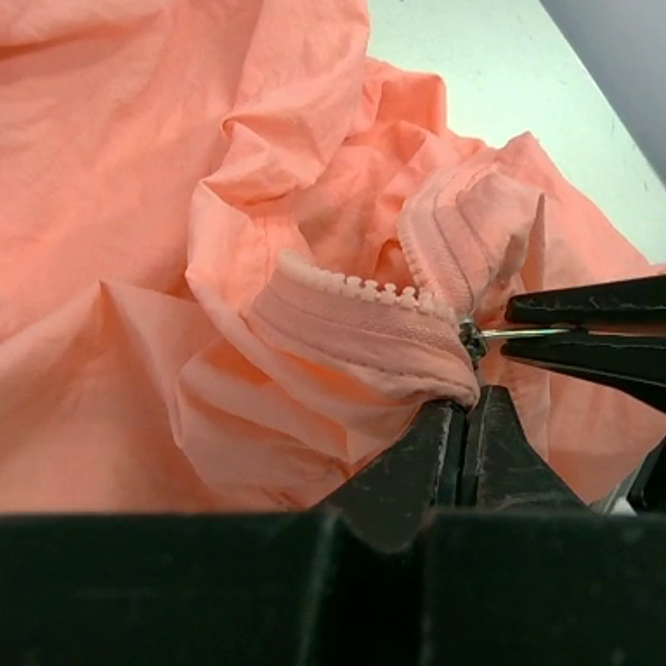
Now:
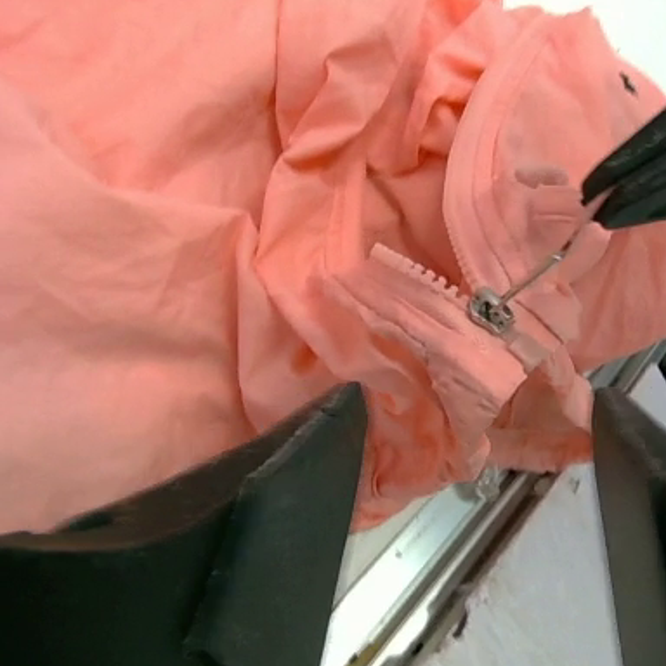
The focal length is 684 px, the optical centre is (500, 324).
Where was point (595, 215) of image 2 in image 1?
moved
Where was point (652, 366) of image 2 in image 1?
[621, 500]
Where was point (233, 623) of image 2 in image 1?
on the gripper
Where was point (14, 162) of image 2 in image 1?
out of view
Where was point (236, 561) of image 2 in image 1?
on the gripper
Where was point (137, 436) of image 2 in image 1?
out of view
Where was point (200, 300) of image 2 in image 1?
hidden
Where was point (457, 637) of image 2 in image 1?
out of view
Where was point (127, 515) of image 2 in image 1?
on the gripper
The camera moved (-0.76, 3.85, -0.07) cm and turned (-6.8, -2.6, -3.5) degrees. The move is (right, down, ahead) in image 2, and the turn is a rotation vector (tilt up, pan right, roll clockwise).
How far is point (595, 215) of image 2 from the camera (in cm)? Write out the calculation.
In image 1: it moved, so can't triangulate
Depth ≈ 14.8 cm
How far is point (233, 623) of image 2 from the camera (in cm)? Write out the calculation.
In image 1: it moves with the camera, so can't triangulate
Depth ≈ 8.0 cm
